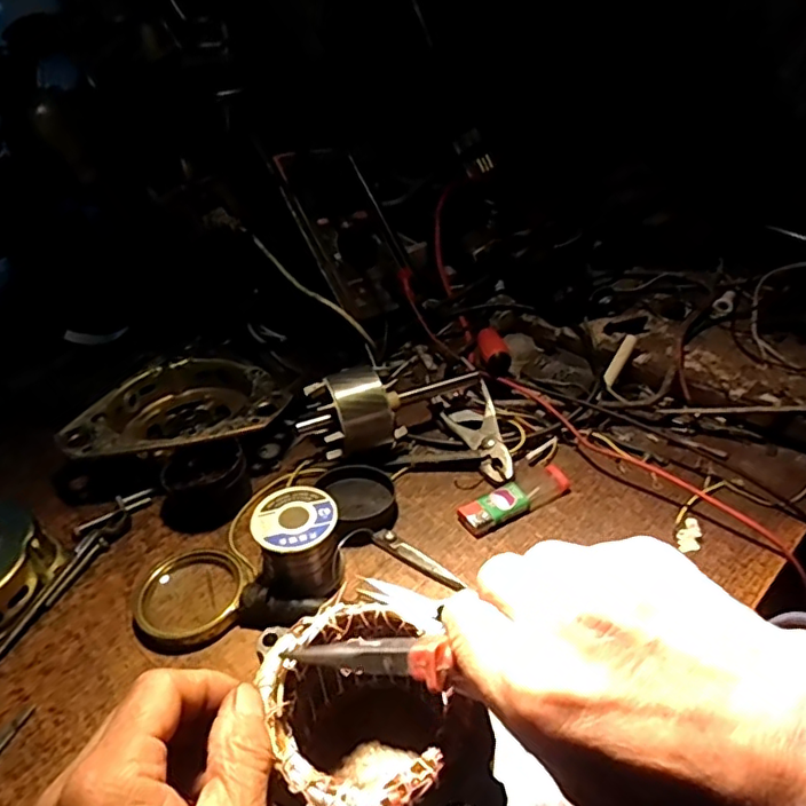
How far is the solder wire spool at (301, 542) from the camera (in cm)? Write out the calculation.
Opposite edges: (295, 486), (295, 598)
True size ≈ 7.1 cm
Apparent size = 598 - 486 = 112 px
Focal length ≈ 640 px
Distance = focal length * true size / apparent size = 640 * 7.1 / 112 = 40.6 cm
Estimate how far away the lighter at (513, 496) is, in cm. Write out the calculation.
Opposite edges: (461, 523), (563, 473)
True size ≈ 8.0 cm
Apparent size = sqrt((563 - 461)^2 + (523 - 473)^2) = 114 px
Distance = focal length * true size / apparent size = 640 * 8.0 / 114 = 44.9 cm
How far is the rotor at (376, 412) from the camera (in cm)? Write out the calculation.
Opposite edges: (296, 430), (482, 376)
True size ≈ 14.7 cm
Apparent size = sqrt((482 - 296)^2 + (430 - 376)^2) = 194 px
Distance = focal length * true size / apparent size = 640 * 14.7 / 194 = 48.5 cm
